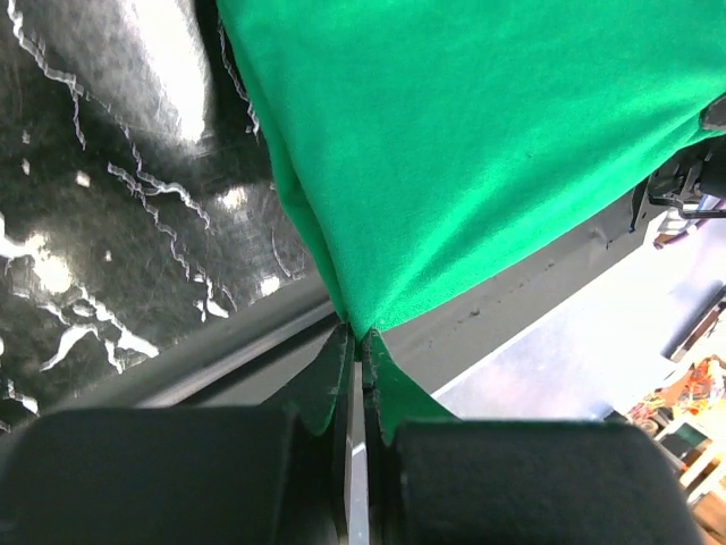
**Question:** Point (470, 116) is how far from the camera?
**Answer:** 15.6 centimeters

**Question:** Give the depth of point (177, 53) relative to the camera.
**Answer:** 14.3 centimeters

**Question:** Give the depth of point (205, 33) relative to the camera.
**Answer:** 14.4 centimeters

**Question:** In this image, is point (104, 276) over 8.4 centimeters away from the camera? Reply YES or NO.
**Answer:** YES

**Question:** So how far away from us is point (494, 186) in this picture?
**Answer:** 15.7 centimeters

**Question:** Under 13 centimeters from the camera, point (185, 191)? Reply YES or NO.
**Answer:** NO

